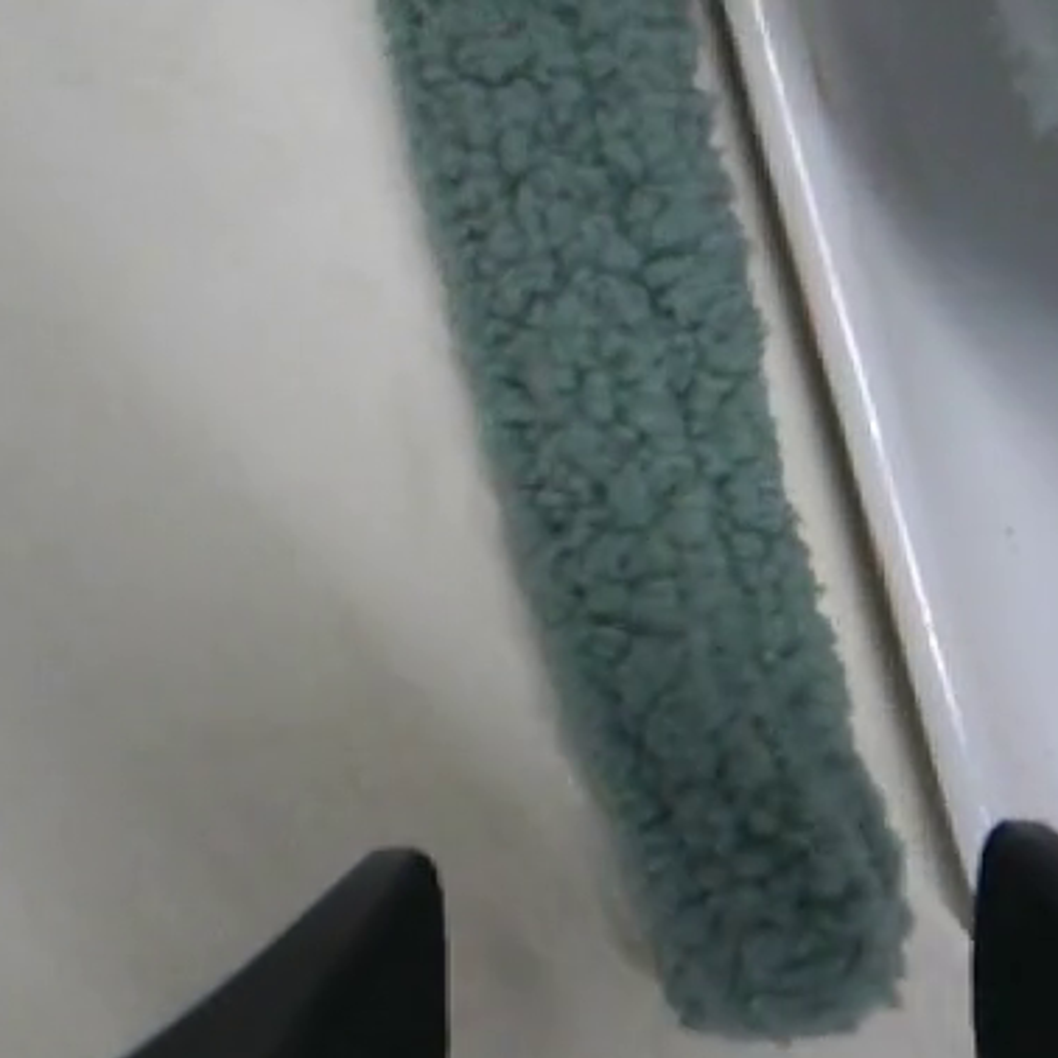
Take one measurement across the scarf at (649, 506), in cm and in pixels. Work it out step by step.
True span ≈ 3.3 cm
Endpoints: (506, 541), (786, 474)
Apparent span = √((786 - 506)² + (541 - 474)²) = 288 px
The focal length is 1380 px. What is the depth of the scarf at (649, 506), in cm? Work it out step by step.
Depth = focal length × true span / apparent span = 1380 × 3.3 / 288 = 15.8 cm
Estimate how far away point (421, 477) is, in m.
0.164
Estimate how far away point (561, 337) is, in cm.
15.4
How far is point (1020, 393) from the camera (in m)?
0.172
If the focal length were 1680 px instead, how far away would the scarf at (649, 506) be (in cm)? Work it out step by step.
Depth = focal length × true span / apparent span = 1680 × 3.3 / 288 = 19.2 cm
